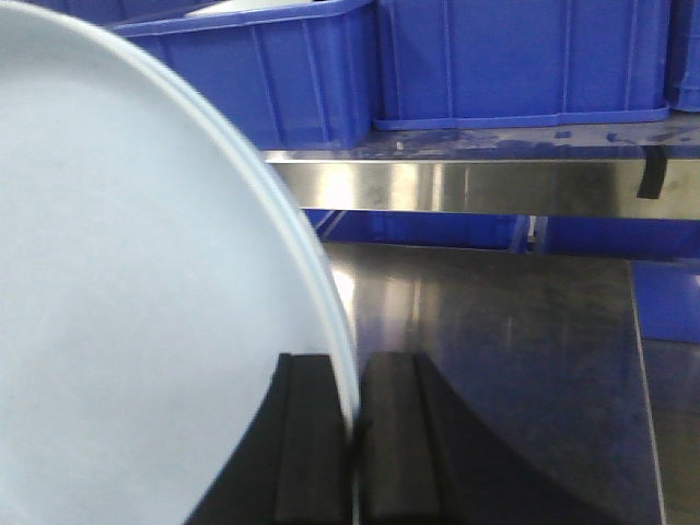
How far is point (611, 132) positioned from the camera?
0.583m

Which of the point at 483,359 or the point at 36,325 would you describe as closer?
the point at 36,325

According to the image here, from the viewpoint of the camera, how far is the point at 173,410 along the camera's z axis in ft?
0.518

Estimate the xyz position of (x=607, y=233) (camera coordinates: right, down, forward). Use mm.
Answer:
(539, -20, 1139)

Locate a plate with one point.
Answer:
(142,275)

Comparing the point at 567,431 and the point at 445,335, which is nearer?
the point at 567,431

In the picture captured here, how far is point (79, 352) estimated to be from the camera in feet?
0.543

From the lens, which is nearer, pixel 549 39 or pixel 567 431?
pixel 567 431

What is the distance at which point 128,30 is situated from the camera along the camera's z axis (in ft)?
2.205

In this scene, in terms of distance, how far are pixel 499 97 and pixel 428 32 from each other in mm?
118

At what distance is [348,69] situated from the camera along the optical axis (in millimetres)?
642

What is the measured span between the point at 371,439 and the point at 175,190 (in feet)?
0.271

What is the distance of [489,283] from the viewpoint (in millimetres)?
517

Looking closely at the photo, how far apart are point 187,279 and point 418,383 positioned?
0.243 feet

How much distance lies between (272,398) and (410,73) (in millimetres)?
650

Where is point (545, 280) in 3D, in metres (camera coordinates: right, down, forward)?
(0.183, 0.035, 0.509)

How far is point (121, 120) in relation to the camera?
136 millimetres

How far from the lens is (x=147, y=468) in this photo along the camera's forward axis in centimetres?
16.8
